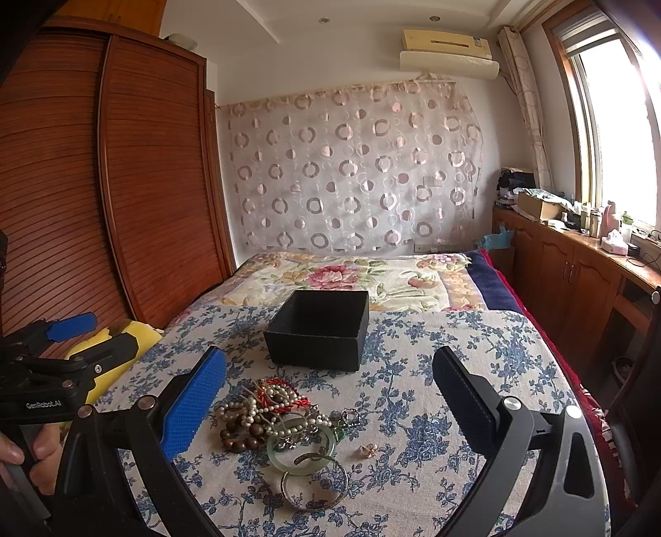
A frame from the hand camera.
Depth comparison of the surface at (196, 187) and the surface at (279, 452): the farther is the surface at (196, 187).
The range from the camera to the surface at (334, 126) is 1.850 metres.
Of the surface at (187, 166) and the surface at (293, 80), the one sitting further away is the surface at (293, 80).
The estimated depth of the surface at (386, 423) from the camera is 0.236 metres.
